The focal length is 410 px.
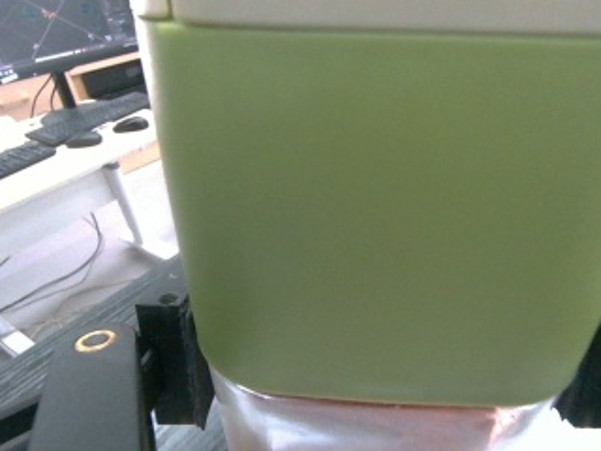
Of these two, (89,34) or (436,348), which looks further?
(89,34)

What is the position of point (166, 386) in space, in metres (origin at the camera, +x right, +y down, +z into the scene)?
(-0.025, 0.030, 0.079)

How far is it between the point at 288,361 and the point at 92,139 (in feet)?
4.271

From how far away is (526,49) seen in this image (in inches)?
1.50

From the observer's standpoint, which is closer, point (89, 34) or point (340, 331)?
point (340, 331)

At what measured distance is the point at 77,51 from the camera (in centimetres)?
131.5

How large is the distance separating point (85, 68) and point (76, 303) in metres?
1.245

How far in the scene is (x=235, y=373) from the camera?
2.67 inches

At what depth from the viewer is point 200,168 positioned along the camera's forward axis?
4.9cm

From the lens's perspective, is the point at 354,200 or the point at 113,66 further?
the point at 113,66

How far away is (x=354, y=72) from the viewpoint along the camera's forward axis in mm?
41

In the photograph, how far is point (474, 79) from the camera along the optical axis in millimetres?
40

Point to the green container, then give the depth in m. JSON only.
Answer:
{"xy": [417, 217], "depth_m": 0.049}

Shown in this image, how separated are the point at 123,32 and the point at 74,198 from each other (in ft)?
2.019

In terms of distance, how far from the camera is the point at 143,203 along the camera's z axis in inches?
82.02

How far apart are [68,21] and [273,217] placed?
1535 millimetres

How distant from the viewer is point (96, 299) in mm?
1598

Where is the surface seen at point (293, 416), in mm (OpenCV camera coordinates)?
(-1, 34, 73)
